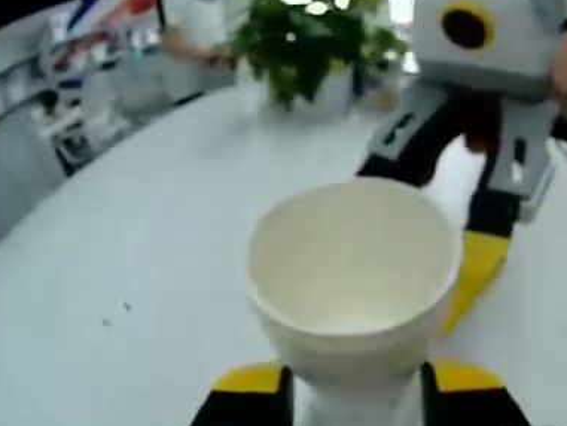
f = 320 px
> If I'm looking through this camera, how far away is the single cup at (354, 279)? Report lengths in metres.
approx. 0.119 metres
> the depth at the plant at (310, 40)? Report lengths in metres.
approx. 0.517 metres
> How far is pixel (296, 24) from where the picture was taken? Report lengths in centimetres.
approx. 49.6 centimetres
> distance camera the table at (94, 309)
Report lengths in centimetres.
approx. 31.3 centimetres
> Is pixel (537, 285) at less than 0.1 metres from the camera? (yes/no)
no
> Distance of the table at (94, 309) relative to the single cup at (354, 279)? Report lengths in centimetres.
approx. 33.1 centimetres
